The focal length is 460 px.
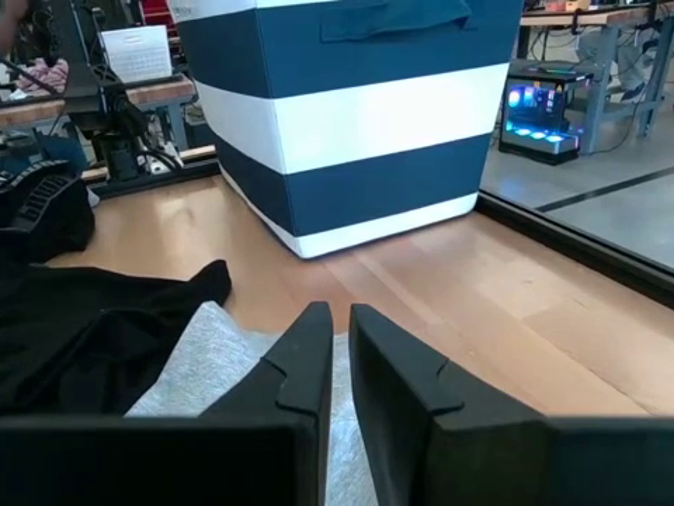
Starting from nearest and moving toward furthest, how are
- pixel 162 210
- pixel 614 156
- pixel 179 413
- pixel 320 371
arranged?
pixel 320 371, pixel 179 413, pixel 162 210, pixel 614 156

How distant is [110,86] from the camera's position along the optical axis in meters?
0.620

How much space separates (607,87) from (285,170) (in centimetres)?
370.1

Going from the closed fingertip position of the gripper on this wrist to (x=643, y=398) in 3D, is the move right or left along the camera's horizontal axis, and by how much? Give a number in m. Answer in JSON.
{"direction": "right", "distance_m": 0.182}

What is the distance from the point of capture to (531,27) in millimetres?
3815

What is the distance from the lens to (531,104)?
137.53 inches

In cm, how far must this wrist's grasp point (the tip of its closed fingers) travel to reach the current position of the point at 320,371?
3.8

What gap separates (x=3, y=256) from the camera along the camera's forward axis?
0.466 metres

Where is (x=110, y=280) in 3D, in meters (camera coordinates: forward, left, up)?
(0.408, 0.213, -0.026)

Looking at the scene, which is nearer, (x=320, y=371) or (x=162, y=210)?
(x=320, y=371)

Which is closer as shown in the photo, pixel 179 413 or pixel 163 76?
pixel 179 413

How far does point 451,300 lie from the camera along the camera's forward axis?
1.279 ft

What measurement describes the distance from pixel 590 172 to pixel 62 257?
11.162 feet

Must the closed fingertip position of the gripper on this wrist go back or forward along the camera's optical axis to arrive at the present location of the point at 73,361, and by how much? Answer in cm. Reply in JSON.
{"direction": "forward", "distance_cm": 15.9}

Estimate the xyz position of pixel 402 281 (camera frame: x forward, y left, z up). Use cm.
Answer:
(42.2, -5.9, -2.6)

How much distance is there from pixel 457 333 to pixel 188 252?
0.304 m

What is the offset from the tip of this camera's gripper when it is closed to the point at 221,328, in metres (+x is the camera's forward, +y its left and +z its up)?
(0.181, 0.077, -0.030)

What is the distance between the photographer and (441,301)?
1.281 ft

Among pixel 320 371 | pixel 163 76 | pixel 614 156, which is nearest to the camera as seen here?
pixel 320 371

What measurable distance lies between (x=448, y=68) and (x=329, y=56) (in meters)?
0.126

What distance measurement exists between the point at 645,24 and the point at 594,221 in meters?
1.873

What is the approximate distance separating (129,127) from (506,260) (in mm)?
561

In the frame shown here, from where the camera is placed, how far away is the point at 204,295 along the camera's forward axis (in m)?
0.383

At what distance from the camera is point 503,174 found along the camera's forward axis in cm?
328.3

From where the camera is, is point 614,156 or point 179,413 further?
point 614,156

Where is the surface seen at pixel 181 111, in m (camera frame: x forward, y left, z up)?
(2.460, 0.866, 0.788)

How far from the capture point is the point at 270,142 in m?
0.396
